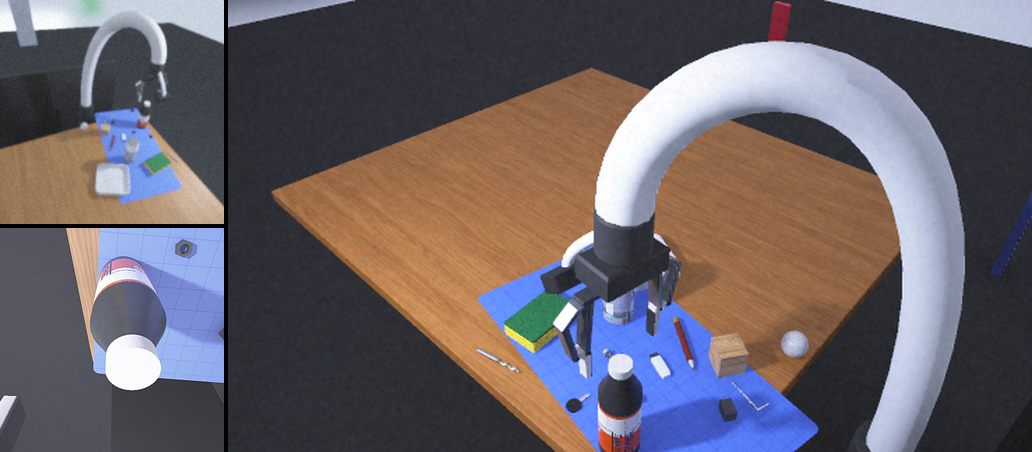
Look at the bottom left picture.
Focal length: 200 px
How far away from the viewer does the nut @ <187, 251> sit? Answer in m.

0.228 m

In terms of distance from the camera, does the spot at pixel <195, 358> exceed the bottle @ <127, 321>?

yes

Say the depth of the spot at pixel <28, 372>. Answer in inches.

49.0 in

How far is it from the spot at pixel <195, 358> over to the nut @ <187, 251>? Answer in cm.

16.1 cm

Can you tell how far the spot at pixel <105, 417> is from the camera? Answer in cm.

146.7 cm

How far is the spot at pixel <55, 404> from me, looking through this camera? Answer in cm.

139.8 cm

